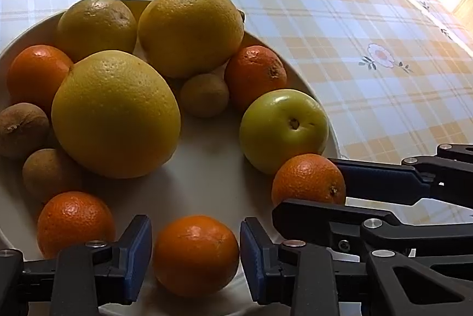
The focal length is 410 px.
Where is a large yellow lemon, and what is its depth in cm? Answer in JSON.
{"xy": [114, 107], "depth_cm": 16.5}
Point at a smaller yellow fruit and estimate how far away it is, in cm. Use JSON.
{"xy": [202, 92], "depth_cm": 22.6}
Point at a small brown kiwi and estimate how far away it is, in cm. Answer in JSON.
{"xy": [20, 130], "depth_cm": 17.7}
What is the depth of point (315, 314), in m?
0.07
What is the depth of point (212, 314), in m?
0.15
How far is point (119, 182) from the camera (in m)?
0.20
